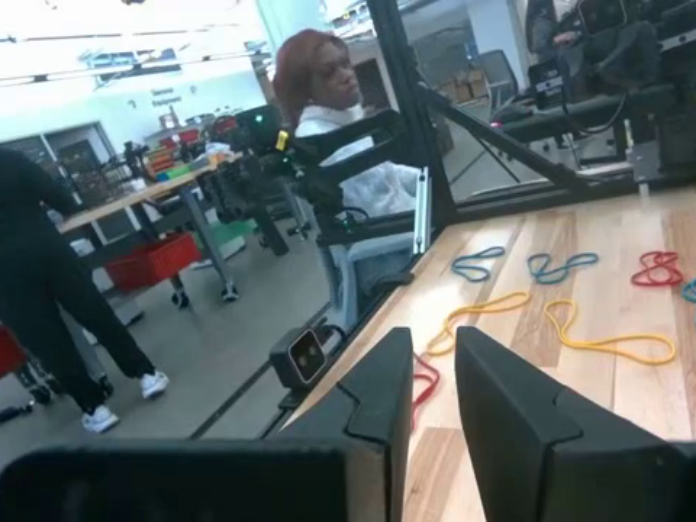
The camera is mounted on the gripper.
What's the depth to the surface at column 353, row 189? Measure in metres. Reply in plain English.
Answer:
From the viewpoint of this photo, the surface at column 353, row 189 is 0.97 metres away.
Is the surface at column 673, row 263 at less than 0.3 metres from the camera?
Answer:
No.
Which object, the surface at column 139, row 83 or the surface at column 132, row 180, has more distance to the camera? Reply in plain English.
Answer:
Of the two, the surface at column 139, row 83 and the surface at column 132, row 180, the farther is the surface at column 139, row 83.
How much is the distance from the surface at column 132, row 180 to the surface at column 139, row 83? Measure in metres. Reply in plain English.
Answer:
The surface at column 132, row 180 and the surface at column 139, row 83 are 1.56 metres apart.
